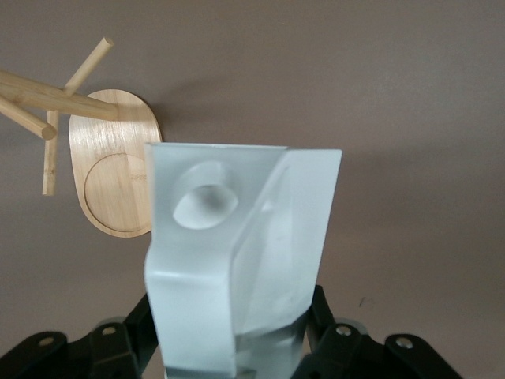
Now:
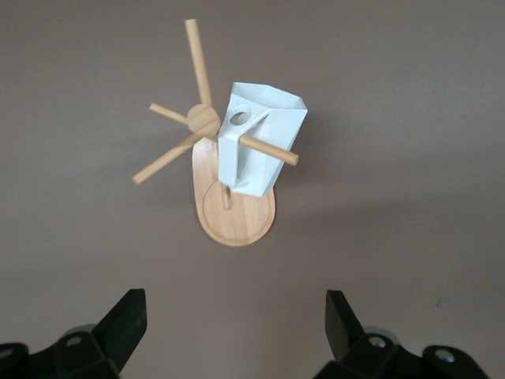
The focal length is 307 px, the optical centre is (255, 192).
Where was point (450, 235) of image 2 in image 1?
[374, 228]
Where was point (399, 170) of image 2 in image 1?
hidden
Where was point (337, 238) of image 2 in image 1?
hidden
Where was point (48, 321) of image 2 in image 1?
out of view
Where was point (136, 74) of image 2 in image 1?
out of view
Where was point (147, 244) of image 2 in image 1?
[22, 233]
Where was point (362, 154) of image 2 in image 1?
[273, 132]
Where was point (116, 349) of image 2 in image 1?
on the gripper
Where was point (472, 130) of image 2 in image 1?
[401, 108]
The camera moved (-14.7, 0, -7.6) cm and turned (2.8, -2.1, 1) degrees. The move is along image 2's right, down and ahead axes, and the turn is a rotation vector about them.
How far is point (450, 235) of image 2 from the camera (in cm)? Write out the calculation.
In image 1: (374, 228)
Lens distortion: small
With the camera's turn undone = (374, 228) rotated by (-2.8, 2.1, -1) degrees = (389, 242)
Shift in x = 389 − 450 = -61 px
Pixels from centre = 389 − 255 = 134 px
Depth = (focal length × move right − pixels from centre × move ahead) / shift = (307 × (-14.7) − 134 × (-7.6)) / (-61) = (-4512.9 − (-1018.4)) / (-61) = -3494.5 / (-61) = 57.3 cm
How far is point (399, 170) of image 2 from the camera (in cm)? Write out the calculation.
In image 1: hidden, so can't triangulate
Depth by eye ≈ 54.7 cm
